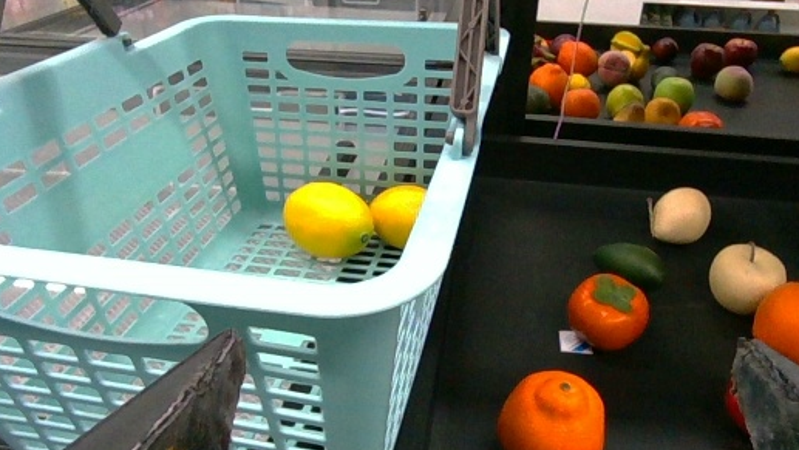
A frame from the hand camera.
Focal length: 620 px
the light teal basket seen at <119, 177> lateral side vs the fingertips	Left
forward distance from fingertips along the gripper's pointing direction to the light teal basket seen at <119, 177>	12.5 inches
